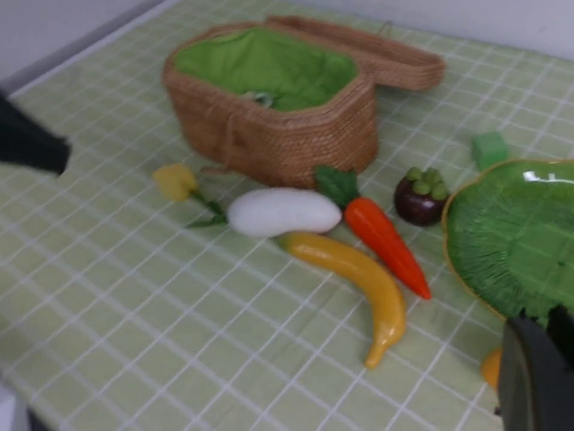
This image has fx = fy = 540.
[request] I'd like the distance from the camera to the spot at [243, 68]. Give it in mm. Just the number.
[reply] 752
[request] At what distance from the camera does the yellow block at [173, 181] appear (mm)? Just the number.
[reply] 692
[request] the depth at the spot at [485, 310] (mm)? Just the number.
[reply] 531
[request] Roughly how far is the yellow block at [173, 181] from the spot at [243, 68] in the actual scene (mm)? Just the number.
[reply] 187
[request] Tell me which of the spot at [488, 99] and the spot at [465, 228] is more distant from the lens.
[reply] spot at [488, 99]
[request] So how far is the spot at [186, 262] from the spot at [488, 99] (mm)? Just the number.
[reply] 484
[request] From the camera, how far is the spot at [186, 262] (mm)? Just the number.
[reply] 634
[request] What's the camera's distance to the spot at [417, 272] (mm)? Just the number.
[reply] 548
